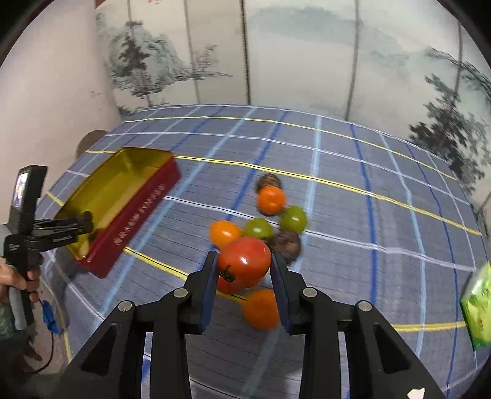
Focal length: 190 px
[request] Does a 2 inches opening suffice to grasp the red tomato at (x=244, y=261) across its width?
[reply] yes
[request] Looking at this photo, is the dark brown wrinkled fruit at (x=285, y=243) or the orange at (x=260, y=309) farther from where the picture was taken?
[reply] the dark brown wrinkled fruit
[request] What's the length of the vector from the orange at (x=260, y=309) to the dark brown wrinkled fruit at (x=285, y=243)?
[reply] ~3.1 inches
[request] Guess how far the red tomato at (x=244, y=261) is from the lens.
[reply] ~4.1 inches
